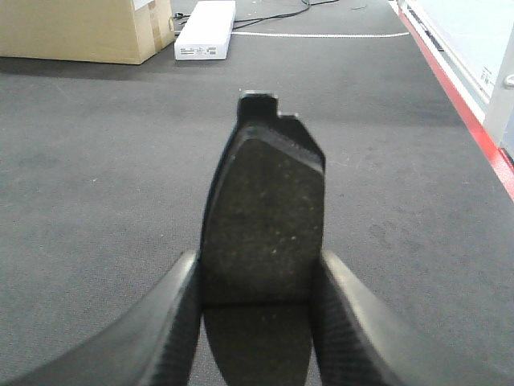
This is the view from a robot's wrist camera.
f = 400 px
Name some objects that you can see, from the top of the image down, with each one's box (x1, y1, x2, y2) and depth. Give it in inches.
1. brown cardboard box: [0, 0, 175, 64], 40.3 in
2. white box: [174, 0, 235, 60], 44.7 in

